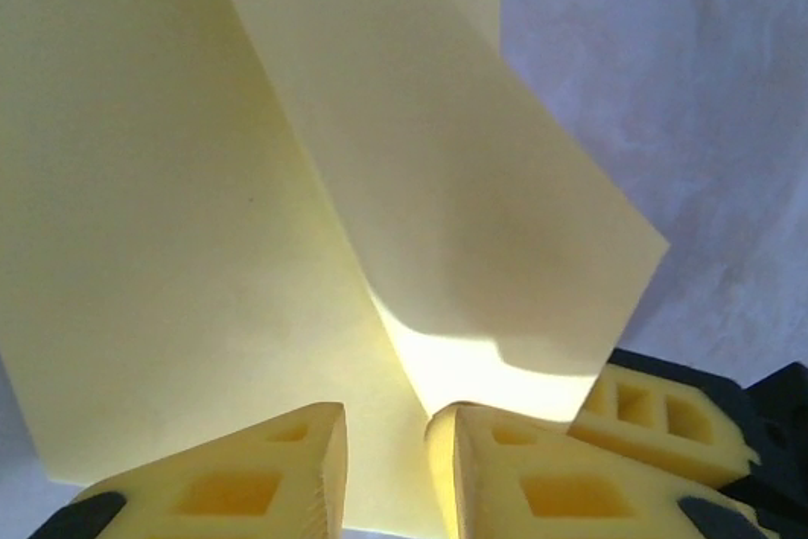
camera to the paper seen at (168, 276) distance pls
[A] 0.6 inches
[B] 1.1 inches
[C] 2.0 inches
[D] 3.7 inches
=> D
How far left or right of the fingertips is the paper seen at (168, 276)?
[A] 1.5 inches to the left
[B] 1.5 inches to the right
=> A
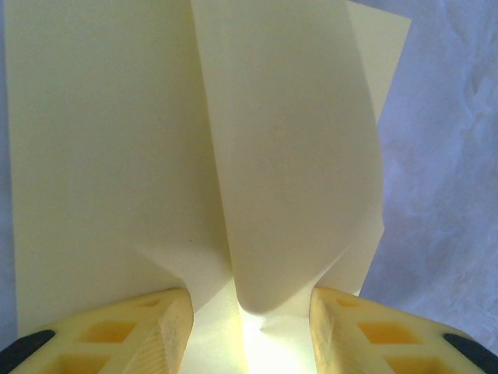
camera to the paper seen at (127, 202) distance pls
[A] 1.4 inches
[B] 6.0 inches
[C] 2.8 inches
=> C
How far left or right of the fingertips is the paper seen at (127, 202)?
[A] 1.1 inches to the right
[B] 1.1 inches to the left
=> B
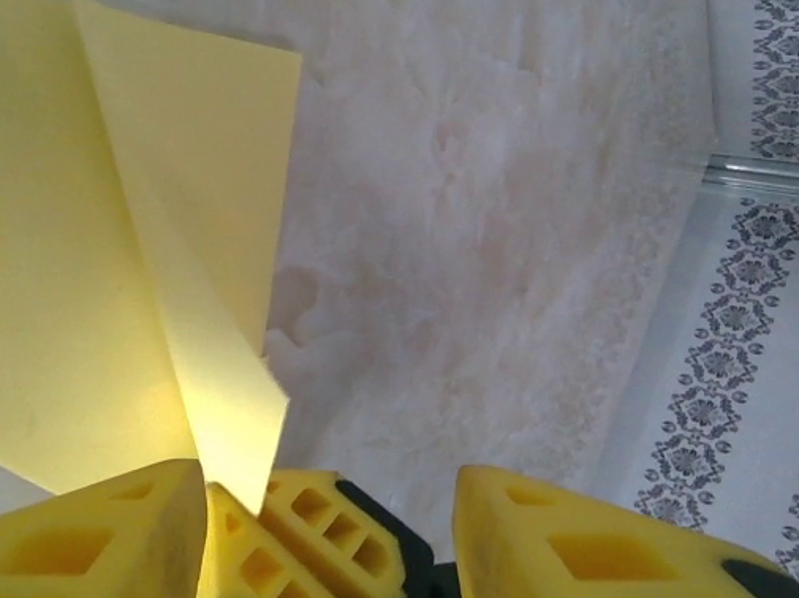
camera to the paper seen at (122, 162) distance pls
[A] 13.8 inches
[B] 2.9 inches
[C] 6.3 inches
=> C
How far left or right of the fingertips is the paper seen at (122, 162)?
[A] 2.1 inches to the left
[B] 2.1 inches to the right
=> A
